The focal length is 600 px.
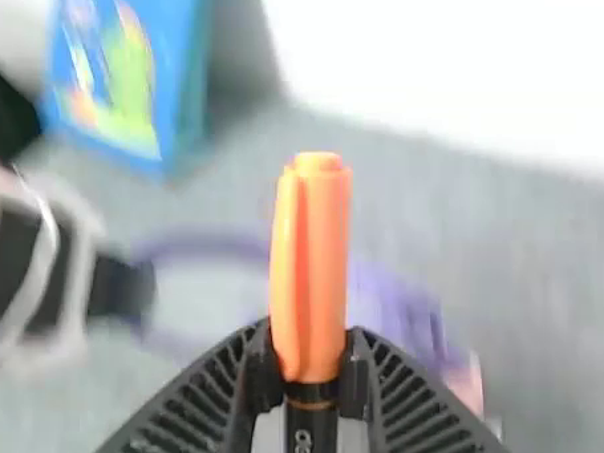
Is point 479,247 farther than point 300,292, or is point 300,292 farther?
point 479,247

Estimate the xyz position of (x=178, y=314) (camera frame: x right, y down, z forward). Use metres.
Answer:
(-0.098, 0.070, 0.487)

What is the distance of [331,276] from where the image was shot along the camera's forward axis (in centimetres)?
11.9

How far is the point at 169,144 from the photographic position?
1.942 feet

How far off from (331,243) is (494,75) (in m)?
0.394

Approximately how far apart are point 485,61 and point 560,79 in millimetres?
58

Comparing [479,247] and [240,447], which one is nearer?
[240,447]

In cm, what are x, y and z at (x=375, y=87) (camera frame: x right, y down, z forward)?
(6.6, -12.6, 54.3)

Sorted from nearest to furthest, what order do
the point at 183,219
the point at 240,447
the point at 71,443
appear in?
the point at 240,447 → the point at 71,443 → the point at 183,219

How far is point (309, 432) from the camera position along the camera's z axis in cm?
12.7

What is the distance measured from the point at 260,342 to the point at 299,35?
1.557 feet

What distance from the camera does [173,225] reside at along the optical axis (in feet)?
1.857

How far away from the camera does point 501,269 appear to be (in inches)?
17.64

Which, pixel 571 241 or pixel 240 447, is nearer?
pixel 240 447

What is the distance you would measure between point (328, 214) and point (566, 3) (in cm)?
35.8

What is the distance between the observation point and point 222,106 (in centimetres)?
67.5

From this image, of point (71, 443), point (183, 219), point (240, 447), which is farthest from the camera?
point (183, 219)

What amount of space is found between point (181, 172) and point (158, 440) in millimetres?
541

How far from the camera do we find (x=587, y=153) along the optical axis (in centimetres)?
46.1

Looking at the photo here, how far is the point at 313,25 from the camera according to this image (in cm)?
53.7

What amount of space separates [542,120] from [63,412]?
16.24 inches

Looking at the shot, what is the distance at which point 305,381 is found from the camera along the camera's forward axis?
0.408 feet

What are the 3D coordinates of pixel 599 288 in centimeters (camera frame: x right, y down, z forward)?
(20.8, 4.4, 41.3)
